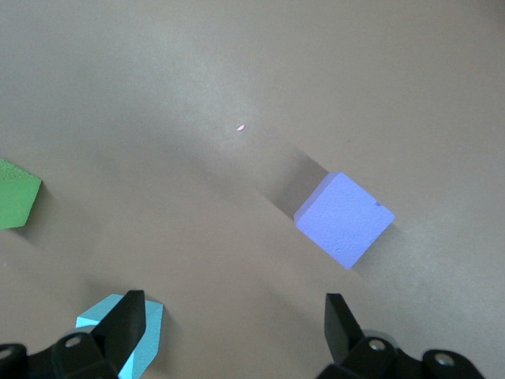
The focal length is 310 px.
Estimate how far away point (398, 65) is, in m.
0.301
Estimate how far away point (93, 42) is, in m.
0.339
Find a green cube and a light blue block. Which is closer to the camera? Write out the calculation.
Green cube: at (20, 185), depth: about 32.9 cm
Light blue block: at (341, 216), depth: about 25.4 cm
Depths: 25.4 < 32.9
Answer: light blue block
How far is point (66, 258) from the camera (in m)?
0.354
